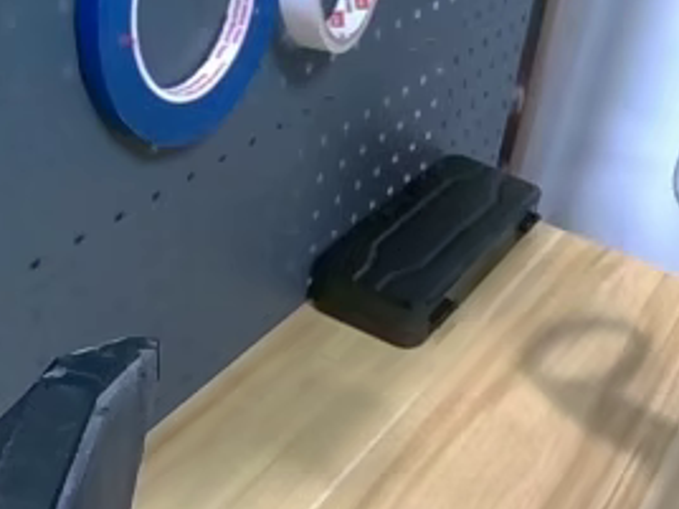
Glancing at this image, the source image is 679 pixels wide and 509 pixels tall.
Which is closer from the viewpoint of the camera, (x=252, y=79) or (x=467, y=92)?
(x=252, y=79)

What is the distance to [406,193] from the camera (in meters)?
0.700

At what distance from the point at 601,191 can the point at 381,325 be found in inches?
21.85

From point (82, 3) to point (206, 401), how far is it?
25.2 cm

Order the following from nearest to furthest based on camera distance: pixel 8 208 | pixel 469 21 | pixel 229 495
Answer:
pixel 8 208
pixel 229 495
pixel 469 21

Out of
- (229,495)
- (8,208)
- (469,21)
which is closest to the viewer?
(8,208)

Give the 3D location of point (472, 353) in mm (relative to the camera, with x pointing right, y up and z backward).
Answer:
(83, -63, -626)

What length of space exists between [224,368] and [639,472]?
0.776ft

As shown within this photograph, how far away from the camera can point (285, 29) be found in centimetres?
49.6

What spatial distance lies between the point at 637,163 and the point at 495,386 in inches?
20.87

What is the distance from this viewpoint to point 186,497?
51.3cm

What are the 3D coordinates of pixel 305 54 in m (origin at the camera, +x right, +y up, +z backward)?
(-0.017, 0.100, -0.521)

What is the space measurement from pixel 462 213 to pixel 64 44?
0.373 meters

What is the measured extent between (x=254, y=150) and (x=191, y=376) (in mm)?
120

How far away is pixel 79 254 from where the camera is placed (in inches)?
16.32

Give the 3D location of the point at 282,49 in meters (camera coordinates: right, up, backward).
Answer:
(-0.028, 0.099, -0.503)

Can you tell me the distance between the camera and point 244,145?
1.639ft

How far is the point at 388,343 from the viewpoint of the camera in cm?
62.3

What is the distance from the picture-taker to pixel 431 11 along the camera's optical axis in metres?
0.645

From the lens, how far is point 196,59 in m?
0.435

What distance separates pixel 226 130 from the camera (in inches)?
18.89

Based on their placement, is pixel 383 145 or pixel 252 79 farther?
pixel 383 145

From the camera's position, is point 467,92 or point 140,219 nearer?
point 140,219
